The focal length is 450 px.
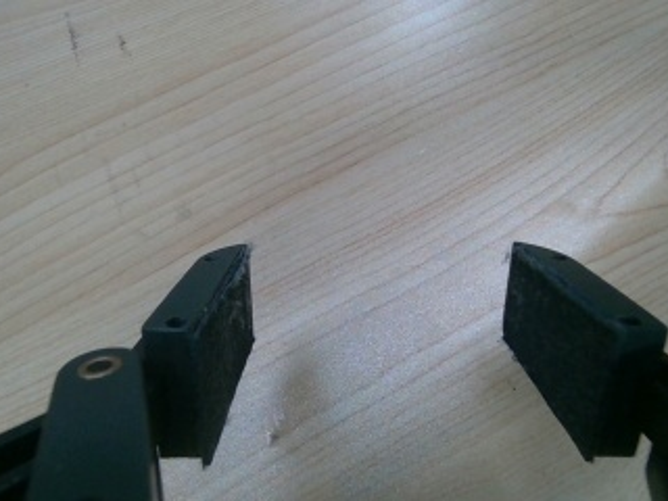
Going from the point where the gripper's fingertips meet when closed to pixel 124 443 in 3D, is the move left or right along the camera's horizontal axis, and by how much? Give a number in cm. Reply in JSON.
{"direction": "left", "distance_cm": 3.4}

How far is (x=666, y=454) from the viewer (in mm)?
63

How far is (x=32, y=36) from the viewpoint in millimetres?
212

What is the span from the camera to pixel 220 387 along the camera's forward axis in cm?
8.1

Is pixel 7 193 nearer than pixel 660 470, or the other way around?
pixel 660 470

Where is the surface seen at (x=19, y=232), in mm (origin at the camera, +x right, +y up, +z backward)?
(-114, 6, -163)

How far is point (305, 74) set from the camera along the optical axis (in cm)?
18.2

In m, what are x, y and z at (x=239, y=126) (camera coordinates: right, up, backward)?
(-0.036, 0.048, -0.174)

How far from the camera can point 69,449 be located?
0.053m

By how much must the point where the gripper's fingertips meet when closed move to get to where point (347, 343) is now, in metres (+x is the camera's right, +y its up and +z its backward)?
(-0.005, -0.020, -0.019)

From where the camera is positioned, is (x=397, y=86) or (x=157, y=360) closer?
(x=157, y=360)

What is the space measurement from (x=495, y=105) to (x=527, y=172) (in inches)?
1.20

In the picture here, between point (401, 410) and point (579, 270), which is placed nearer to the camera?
point (579, 270)

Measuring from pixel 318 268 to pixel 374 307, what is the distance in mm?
22

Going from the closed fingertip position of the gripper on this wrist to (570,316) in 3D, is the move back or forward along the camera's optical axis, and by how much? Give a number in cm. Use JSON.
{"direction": "back", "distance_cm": 3.5}

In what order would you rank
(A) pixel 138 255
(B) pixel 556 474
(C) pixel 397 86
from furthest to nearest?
(C) pixel 397 86
(A) pixel 138 255
(B) pixel 556 474

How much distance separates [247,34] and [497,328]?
159 mm

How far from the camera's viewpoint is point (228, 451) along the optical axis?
123 millimetres

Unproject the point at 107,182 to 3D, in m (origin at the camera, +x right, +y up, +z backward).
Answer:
(-0.085, 0.025, -0.169)

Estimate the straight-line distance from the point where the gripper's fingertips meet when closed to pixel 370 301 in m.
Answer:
0.025

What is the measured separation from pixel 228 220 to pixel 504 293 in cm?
9.2

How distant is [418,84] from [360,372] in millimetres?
111

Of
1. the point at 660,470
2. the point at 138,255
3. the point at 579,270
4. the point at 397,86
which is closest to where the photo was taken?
the point at 660,470

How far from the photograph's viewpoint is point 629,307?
0.072 m

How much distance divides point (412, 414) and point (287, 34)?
0.160m

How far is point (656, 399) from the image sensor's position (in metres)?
0.067

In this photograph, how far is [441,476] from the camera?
4.52 inches
